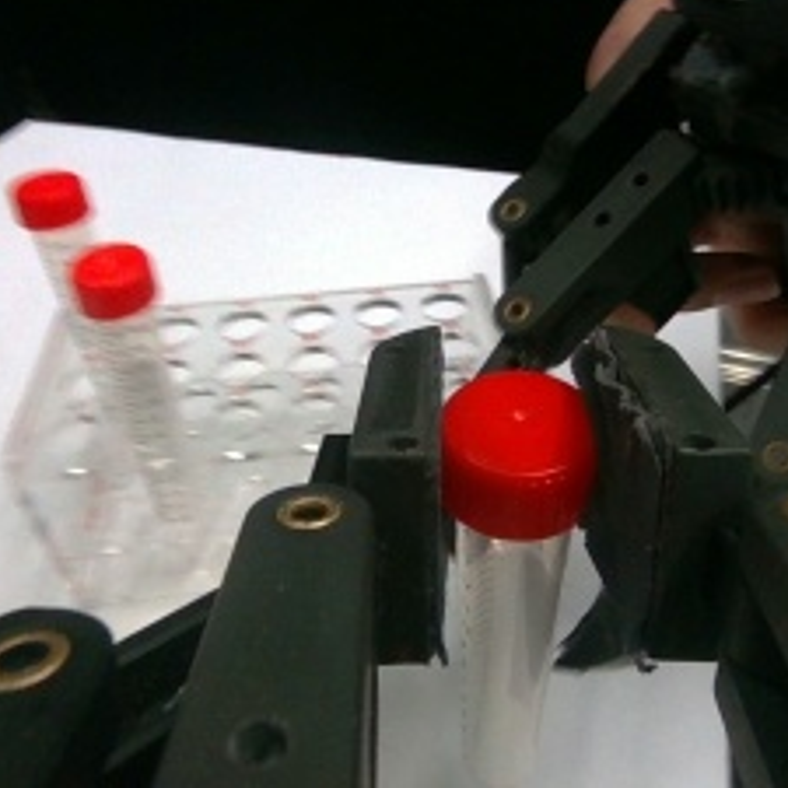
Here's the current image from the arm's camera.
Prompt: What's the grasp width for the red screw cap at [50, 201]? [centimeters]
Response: 2.0 cm.

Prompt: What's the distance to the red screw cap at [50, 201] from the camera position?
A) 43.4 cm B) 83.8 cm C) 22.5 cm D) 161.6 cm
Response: C

